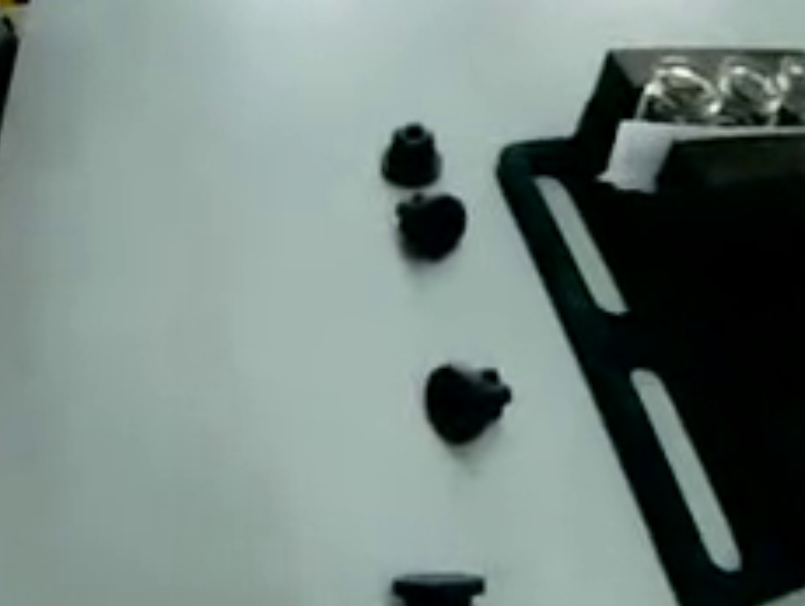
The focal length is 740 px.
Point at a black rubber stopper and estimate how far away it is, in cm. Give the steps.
Position in the image: (470, 397)
Edge pixels: (434, 427), (493, 367)
Apparent size = √((493 - 434)² + (427 - 367)²) = 84 px
Actual size ≈ 2.0 cm
Distance from the camera = focal length × actual size / apparent size = 740 × 2.0 / 84 = 17.6 cm
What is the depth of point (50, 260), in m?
0.19
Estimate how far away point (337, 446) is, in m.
0.17
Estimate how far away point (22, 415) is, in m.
0.17
